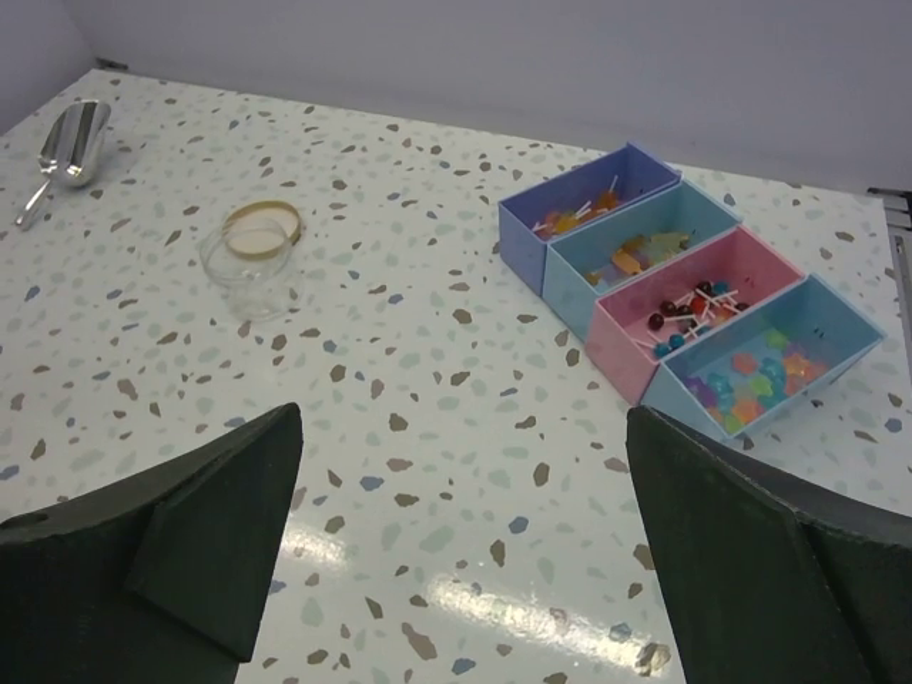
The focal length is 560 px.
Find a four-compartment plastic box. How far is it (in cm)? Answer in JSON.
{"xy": [795, 338], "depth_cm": 50.0}
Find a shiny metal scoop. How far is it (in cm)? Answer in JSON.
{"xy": [67, 160], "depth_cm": 66.1}
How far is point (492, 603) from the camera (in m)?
0.396
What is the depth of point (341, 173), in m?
0.682
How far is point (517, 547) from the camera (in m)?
0.419
